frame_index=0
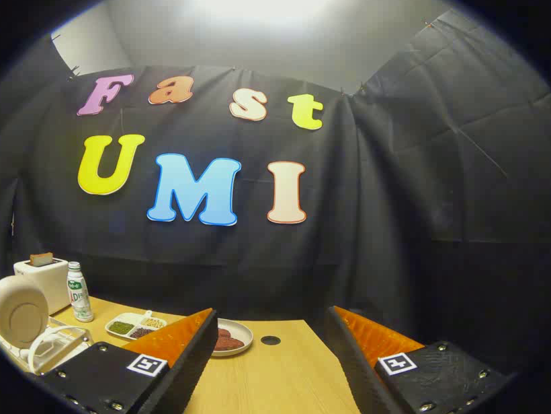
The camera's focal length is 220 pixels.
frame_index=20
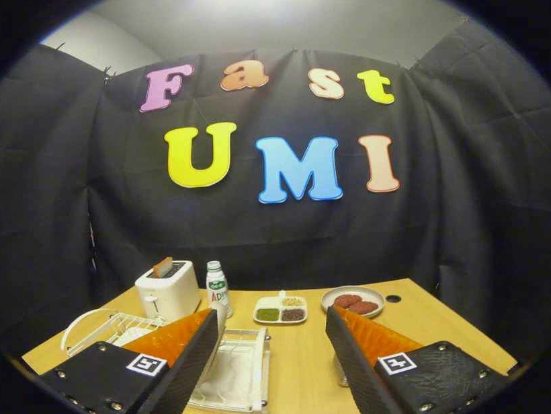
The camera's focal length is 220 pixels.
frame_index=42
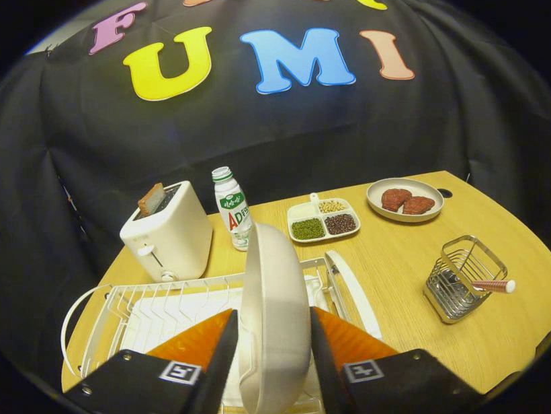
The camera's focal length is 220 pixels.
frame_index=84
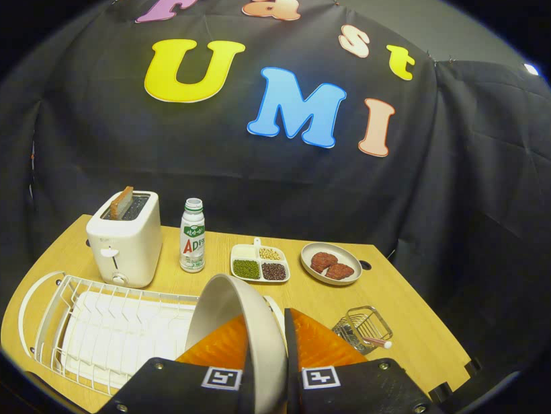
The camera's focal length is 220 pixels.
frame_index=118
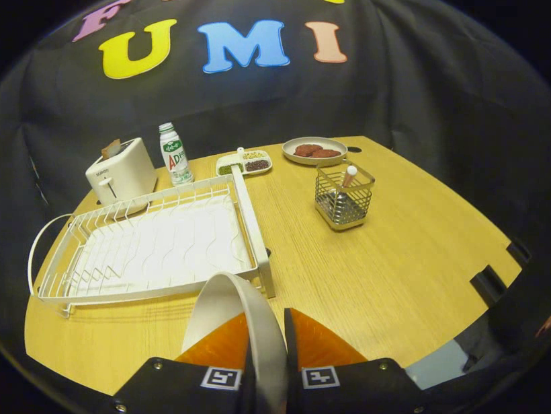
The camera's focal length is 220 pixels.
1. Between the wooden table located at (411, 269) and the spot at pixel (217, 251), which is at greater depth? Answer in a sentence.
Comparing the wooden table located at (411, 269) with the spot at pixel (217, 251), the object at greater depth is the spot at pixel (217, 251).
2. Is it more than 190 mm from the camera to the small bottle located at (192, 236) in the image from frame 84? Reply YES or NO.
YES
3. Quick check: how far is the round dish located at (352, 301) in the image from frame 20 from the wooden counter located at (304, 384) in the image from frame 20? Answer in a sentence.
The Euclidean distance from the round dish located at (352, 301) in the image from frame 20 to the wooden counter located at (304, 384) in the image from frame 20 measures 338 mm.
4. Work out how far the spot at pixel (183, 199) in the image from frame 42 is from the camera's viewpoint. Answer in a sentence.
Looking through the camera, the spot at pixel (183, 199) in the image from frame 42 is about 414 mm away.
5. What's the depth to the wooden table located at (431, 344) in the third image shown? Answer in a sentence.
From where the picture was taken, the wooden table located at (431, 344) in the third image shown is about 179 mm away.
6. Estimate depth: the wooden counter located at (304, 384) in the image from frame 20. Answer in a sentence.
The range from the camera to the wooden counter located at (304, 384) in the image from frame 20 is 272 mm.
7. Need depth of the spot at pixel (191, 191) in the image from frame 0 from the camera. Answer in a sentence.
The camera sees the spot at pixel (191, 191) in the image from frame 0 at a depth of 835 mm.
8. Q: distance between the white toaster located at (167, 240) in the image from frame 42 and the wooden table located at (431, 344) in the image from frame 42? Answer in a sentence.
The wooden table located at (431, 344) in the image from frame 42 lies at a distance from the white toaster located at (167, 240) in the image from frame 42 of about 445 mm.
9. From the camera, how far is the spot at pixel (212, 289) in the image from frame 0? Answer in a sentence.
The camera is separated from the spot at pixel (212, 289) in the image from frame 0 by 770 mm.
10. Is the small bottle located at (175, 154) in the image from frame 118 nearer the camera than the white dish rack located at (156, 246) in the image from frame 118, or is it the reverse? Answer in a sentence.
Out of the small bottle located at (175, 154) in the image from frame 118 and the white dish rack located at (156, 246) in the image from frame 118, closest to the camera is the white dish rack.
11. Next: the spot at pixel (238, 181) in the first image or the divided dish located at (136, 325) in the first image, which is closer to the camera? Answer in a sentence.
Checking the spot at pixel (238, 181) in the first image against the divided dish located at (136, 325) in the first image, the one with less depth is the divided dish located at (136, 325) in the first image.
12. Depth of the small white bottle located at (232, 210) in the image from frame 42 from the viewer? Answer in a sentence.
The estimated depth of the small white bottle located at (232, 210) in the image from frame 42 from the camera is 409 mm.
